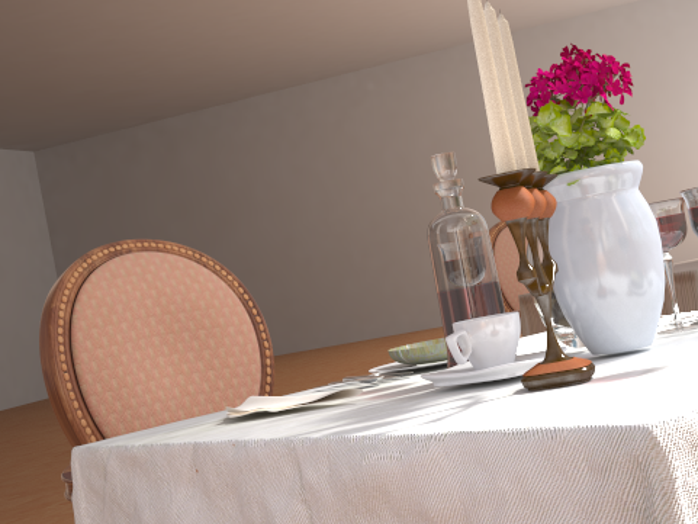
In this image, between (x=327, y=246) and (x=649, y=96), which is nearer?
(x=649, y=96)

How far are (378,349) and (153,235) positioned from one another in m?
5.87

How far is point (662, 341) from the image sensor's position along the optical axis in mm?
1289

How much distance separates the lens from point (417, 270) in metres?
19.2

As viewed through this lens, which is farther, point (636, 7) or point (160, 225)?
point (160, 225)

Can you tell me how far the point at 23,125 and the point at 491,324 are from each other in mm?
18104

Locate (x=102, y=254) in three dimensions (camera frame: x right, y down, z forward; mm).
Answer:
(-383, -11, 1988)

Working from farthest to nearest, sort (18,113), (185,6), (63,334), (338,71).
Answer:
(338,71)
(18,113)
(185,6)
(63,334)

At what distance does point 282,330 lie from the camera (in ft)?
65.3

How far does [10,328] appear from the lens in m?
19.5

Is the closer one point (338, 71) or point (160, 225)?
point (338, 71)

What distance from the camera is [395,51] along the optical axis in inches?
723

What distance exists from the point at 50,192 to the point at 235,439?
20.5 m

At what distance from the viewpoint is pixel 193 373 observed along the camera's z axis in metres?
1.99

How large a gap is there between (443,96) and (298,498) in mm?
18213

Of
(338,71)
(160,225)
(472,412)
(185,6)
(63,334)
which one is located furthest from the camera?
(160,225)

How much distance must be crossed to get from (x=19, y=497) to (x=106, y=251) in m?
5.44

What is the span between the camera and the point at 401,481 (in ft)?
3.01

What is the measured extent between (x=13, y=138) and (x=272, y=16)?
6.46 m

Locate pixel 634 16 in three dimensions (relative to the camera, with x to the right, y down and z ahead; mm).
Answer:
(3987, -3422, 18146)

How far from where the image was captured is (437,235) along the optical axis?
128 cm

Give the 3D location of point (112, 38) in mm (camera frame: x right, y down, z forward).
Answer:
(-2610, -2463, 14161)

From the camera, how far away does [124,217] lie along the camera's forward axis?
20656 millimetres
